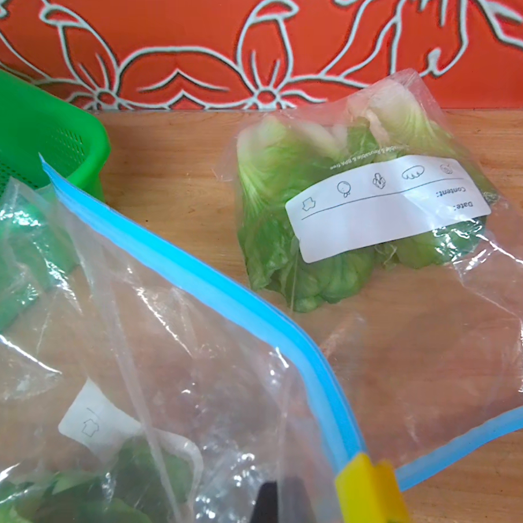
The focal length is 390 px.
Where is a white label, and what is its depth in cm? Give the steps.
Position in the image: (385, 201)
Edge pixels: (292, 225), (471, 178)
Apparent size = √((471 - 292)² + (225 - 178)²) = 185 px
True size ≈ 14.1 cm
Depth = focal length × true size / apparent size = 390 × 14.1 / 185 = 29.7 cm
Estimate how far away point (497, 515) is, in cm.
24.4
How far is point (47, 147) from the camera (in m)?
0.416
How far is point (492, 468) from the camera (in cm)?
25.9
